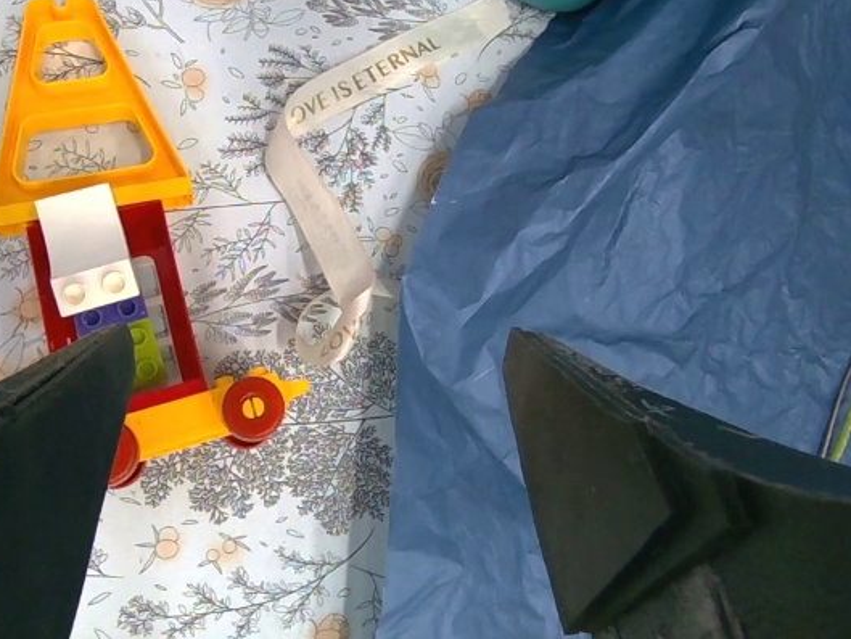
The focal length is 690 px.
Q1. Gripper's leading side when heading for the toy at (86, 216), camera view: right or left?
A1. left

Q2. In a selfie-style mirrored version of this photo, is the blue paper at (697, 156) on the right side?
A2. no

